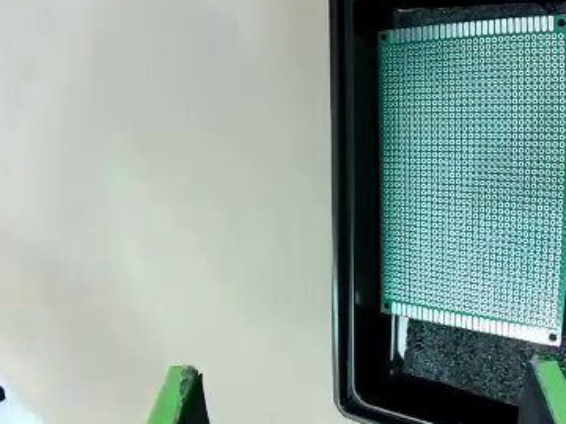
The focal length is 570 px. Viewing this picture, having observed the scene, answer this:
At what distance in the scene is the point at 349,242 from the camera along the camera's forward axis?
0.224 metres

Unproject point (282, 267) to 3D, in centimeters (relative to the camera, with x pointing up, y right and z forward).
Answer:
(-2.8, -0.1, 28.9)

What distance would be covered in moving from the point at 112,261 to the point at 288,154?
183 millimetres

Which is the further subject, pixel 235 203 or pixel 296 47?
pixel 235 203

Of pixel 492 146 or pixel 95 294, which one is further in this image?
pixel 95 294

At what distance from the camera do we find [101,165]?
38.5cm

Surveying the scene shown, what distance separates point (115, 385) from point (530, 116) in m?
0.367

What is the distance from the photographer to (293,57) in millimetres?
264

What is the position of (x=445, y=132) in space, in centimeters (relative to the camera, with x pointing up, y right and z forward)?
(3.1, 6.2, 20.9)

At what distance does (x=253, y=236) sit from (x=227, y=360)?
3.26 inches

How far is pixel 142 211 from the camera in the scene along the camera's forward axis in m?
0.360

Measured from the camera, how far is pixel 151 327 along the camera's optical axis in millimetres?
373

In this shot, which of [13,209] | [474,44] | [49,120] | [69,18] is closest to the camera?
[474,44]

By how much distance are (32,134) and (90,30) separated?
0.411 feet

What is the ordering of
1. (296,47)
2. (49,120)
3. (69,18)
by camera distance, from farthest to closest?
(49,120) > (69,18) > (296,47)

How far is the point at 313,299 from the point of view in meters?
0.279

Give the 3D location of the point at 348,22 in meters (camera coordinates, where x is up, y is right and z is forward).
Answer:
(0.073, 0.024, 0.210)

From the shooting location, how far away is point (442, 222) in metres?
0.215

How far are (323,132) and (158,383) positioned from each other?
0.227 meters

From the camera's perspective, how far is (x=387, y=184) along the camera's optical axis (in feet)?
0.753

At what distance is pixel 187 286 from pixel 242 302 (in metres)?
0.046

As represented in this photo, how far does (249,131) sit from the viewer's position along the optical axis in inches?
11.38

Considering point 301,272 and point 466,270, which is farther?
point 301,272
